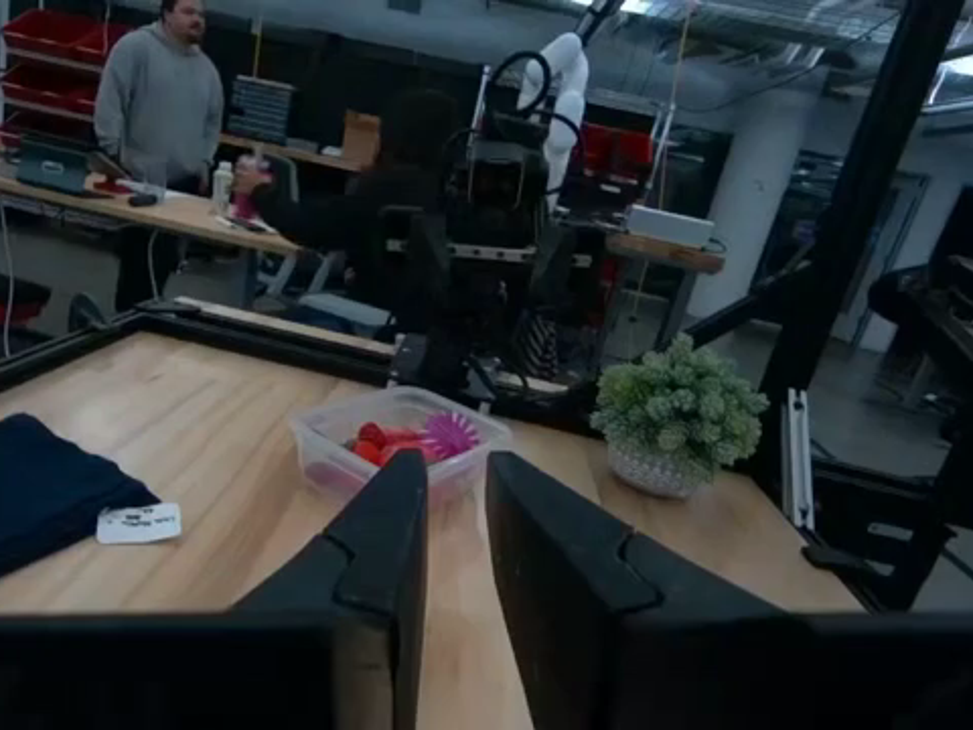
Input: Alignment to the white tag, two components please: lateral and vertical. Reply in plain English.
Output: I'd say 7.2 in to the left and 7.1 in down.
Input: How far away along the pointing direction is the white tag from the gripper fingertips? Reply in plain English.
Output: 10.3 in or so.
